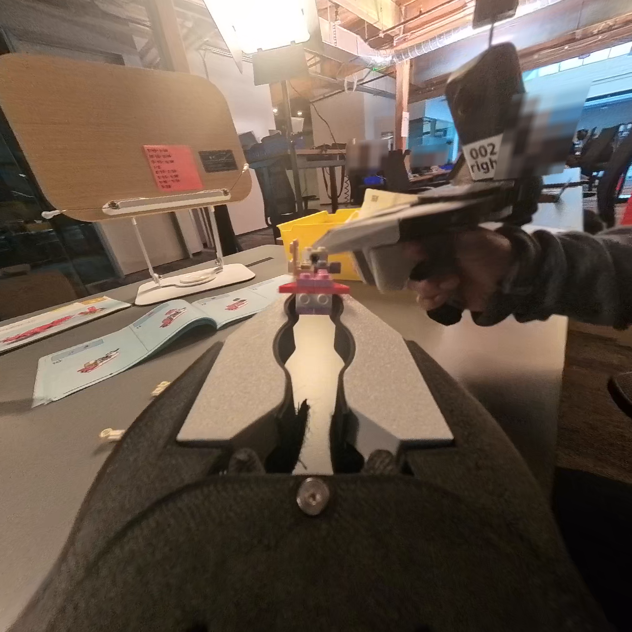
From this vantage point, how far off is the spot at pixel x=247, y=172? Roughly 57.1 centimeters.
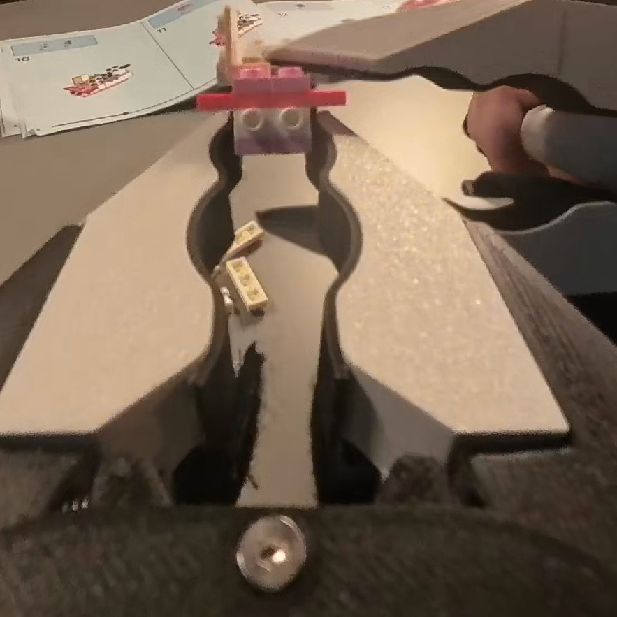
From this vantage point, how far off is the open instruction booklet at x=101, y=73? Roughly 32.3 centimeters.
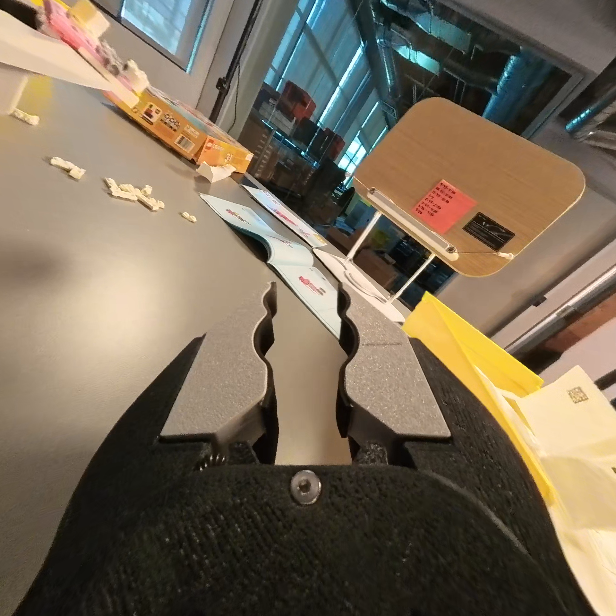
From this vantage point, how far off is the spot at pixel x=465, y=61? Roughly 326.4 centimeters.
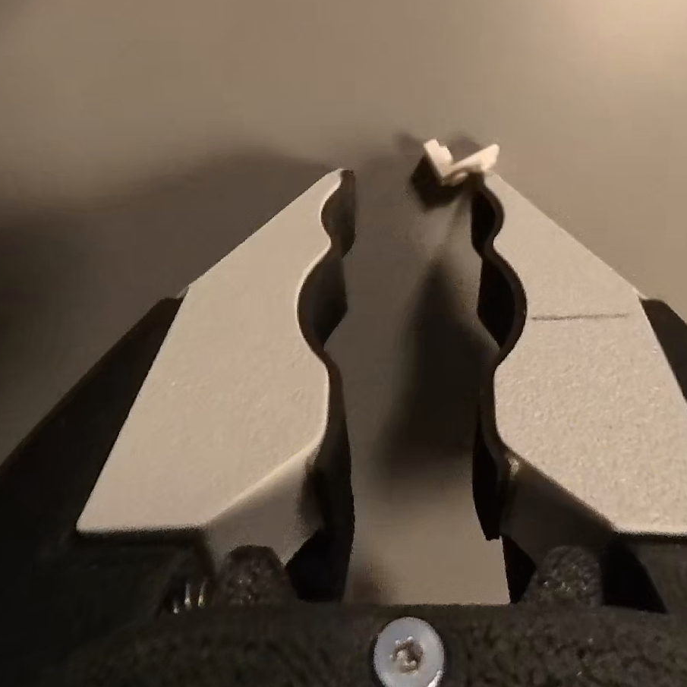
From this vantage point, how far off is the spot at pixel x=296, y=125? Roughly 15.6 centimeters.
